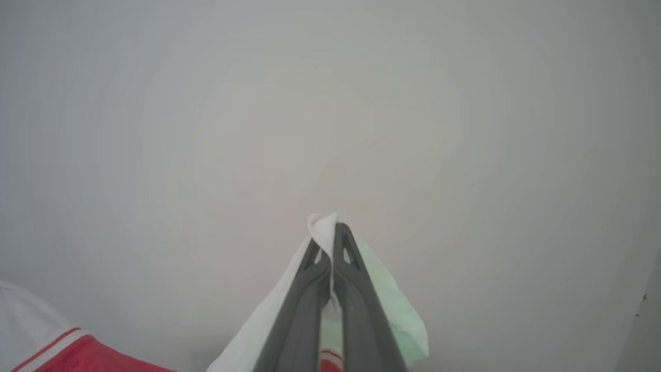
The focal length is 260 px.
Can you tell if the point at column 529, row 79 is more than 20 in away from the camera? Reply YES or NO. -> NO
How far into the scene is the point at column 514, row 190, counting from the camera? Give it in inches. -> 13.5 in
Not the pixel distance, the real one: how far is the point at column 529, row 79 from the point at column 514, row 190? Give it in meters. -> 0.144 m
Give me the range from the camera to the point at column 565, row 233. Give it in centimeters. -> 33.9 cm
